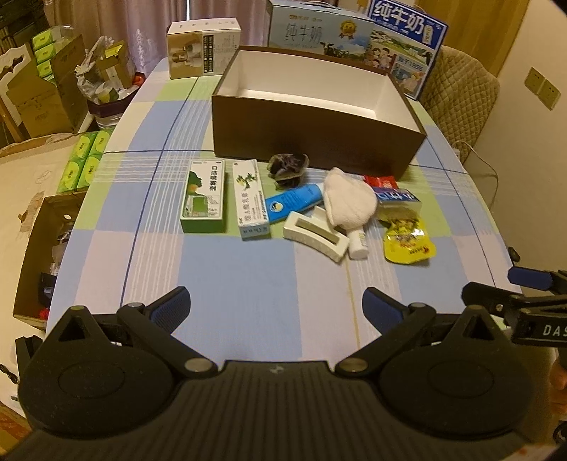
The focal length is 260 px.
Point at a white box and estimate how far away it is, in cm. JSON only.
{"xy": [251, 202], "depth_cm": 34.8}
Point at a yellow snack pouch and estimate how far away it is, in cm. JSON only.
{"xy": [408, 244], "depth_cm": 36.2}
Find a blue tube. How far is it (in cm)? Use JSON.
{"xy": [304, 197], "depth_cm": 38.2}
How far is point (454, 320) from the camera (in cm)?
7.7
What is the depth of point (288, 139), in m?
0.400
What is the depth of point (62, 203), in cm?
53.9
